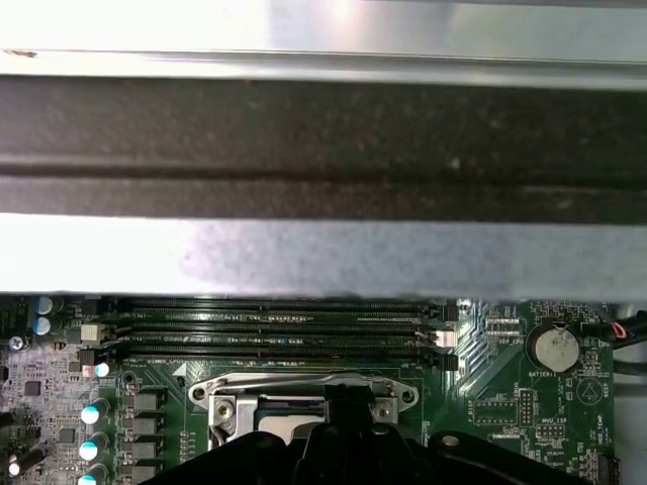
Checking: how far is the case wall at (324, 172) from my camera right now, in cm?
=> 3.4 cm
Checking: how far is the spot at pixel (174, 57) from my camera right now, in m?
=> 0.211 m
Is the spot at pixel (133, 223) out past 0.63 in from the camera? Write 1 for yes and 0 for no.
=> 1
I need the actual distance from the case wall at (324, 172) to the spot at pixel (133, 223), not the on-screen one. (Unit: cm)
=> 1.7 cm
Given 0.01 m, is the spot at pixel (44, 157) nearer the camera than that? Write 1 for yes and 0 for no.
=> 0
